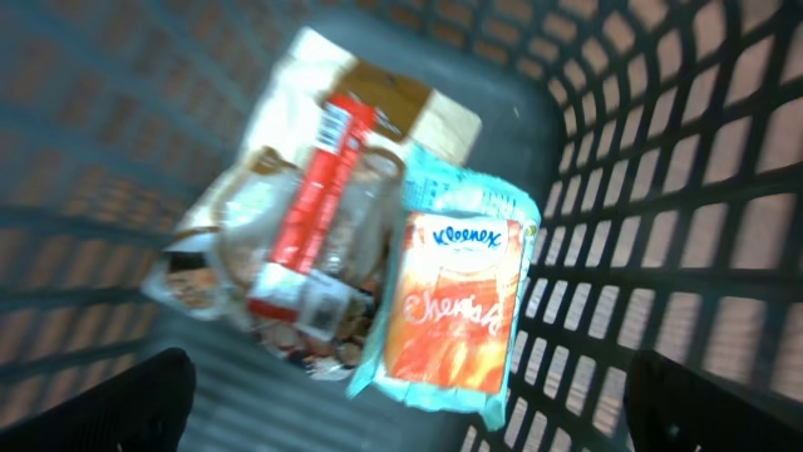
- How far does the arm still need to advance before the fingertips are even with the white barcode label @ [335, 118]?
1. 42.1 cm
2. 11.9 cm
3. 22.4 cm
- 3.
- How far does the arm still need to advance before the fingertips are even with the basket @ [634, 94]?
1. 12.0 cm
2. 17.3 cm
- 2.
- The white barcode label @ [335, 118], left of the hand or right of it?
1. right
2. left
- 2.
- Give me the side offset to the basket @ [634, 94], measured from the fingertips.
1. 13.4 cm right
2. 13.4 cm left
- 1.
